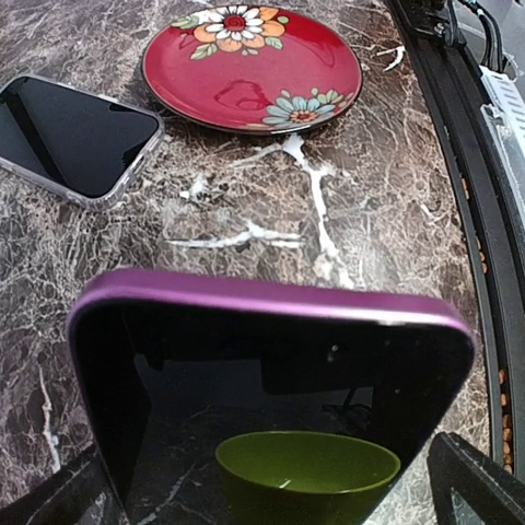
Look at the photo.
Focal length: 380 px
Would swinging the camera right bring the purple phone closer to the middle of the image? no
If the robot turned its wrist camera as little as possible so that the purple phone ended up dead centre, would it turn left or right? left
